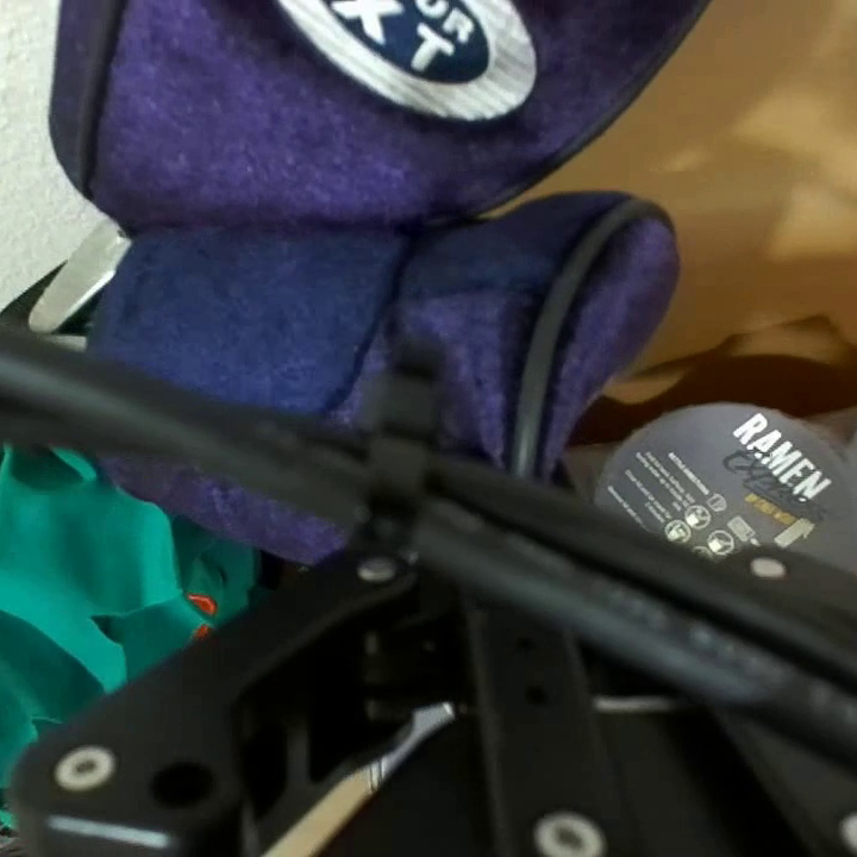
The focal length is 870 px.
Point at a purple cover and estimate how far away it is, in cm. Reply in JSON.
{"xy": [255, 111], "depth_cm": 19.1}
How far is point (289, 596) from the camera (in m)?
0.12
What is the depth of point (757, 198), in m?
0.40
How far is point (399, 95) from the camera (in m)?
0.18
